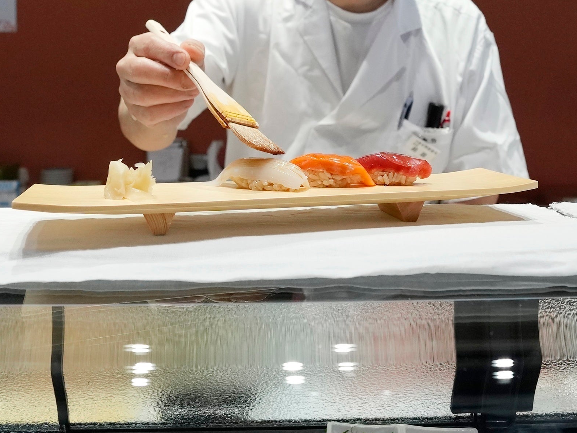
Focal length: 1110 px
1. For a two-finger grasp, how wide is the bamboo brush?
Best guess: 1.0 in.
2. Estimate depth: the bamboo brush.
The camera is 43.3 in from the bamboo brush.
